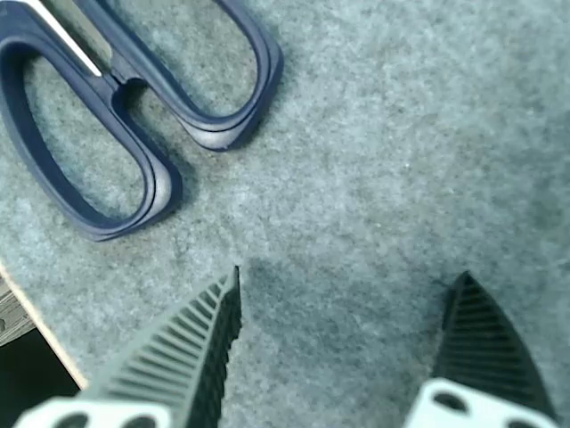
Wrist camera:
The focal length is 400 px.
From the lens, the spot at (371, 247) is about eleven centimetres away.
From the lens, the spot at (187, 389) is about eight centimetres away.
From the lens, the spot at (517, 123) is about ten centimetres away.
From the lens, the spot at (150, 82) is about eleven centimetres away.
